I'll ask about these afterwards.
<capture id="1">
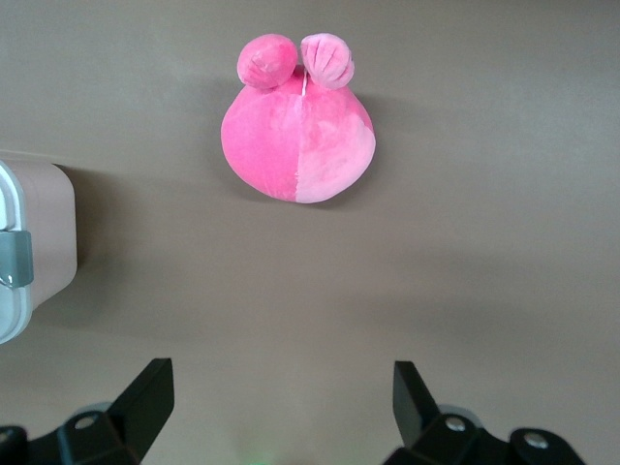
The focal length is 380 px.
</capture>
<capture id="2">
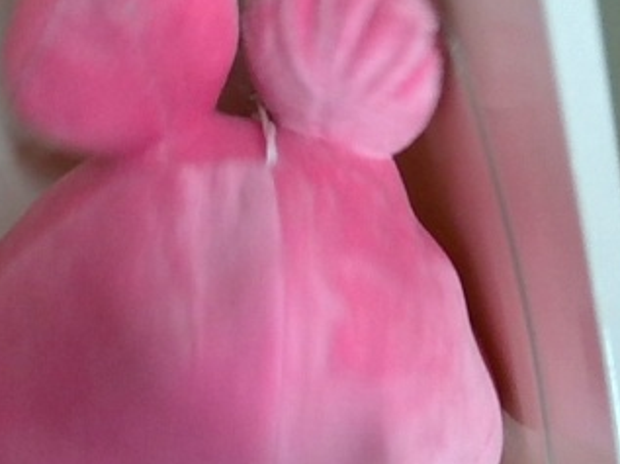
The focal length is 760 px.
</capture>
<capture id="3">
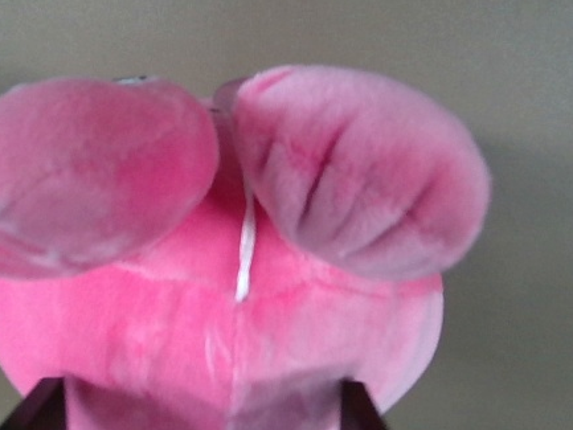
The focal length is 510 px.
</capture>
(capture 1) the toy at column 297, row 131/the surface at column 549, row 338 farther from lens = surface at column 549, row 338
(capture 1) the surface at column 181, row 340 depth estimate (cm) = 60
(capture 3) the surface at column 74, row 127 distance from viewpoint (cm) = 8
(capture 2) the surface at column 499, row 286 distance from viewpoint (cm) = 23
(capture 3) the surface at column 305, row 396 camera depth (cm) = 14
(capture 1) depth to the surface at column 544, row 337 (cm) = 59
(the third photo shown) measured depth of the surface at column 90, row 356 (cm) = 14
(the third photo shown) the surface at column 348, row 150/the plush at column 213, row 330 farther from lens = plush at column 213, row 330
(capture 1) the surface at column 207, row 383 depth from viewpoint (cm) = 62
